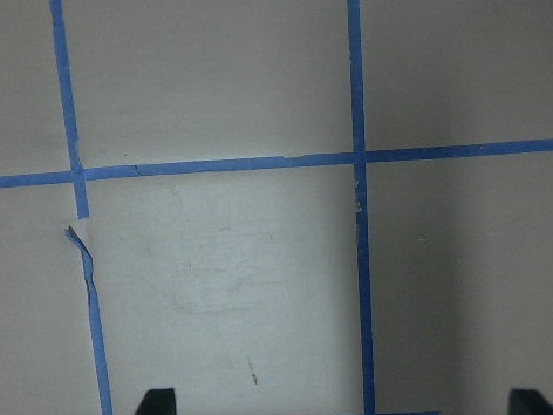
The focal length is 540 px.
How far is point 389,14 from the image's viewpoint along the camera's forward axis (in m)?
0.432

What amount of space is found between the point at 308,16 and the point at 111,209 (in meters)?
0.232

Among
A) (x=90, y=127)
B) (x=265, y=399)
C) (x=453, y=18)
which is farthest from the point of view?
(x=265, y=399)

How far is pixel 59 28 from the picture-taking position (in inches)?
17.71

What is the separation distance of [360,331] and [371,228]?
0.309 ft

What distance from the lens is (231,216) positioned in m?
0.469

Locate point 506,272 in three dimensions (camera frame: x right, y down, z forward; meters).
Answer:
(0.200, 0.057, 0.463)

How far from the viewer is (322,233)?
46.7cm

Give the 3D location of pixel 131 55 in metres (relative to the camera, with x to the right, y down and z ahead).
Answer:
(-0.119, -0.125, 0.450)

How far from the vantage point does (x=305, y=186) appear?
1.512ft

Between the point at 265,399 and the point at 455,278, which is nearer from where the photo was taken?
the point at 455,278

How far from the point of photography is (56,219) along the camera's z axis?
47.9cm

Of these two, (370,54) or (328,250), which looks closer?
(370,54)

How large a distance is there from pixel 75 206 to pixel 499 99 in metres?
0.370

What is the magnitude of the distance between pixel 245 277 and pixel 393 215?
0.139 metres

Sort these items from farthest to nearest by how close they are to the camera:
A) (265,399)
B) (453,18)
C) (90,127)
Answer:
(265,399) → (90,127) → (453,18)

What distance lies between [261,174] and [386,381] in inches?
8.59

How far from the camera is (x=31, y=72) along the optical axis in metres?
0.457

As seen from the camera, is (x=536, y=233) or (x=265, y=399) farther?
(x=265, y=399)

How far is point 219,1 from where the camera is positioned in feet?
1.437

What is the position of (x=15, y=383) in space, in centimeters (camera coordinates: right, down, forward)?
(-24.0, 16.2, 50.9)

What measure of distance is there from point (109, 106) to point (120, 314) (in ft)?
0.602

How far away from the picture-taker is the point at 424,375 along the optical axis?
1.588 ft
